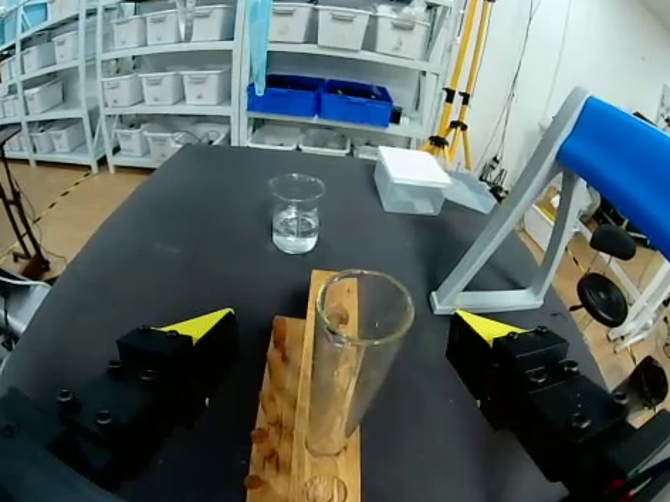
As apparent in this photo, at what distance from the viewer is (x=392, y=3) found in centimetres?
141.7

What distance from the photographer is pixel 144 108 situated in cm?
156.2

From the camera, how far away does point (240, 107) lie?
1.587 m

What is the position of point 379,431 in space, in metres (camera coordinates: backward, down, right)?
(-0.217, 0.154, 0.035)

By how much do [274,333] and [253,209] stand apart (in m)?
0.233

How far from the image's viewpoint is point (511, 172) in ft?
7.737

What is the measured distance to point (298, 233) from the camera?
1.165 ft

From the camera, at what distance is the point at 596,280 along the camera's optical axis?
990 millimetres

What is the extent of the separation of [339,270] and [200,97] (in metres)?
1.779

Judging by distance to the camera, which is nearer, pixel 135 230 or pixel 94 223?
pixel 135 230

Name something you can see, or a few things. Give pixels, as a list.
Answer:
- clear test tube (347, 362)
- wooden rack (290, 447)

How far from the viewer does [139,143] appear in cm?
178.5

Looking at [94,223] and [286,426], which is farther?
[94,223]

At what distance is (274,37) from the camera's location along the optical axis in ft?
4.269

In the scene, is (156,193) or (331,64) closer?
(156,193)

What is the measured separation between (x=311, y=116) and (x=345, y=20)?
594 mm

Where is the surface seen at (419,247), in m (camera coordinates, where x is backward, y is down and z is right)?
(-0.415, -0.004, 0.120)

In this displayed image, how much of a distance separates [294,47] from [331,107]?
1.337 feet
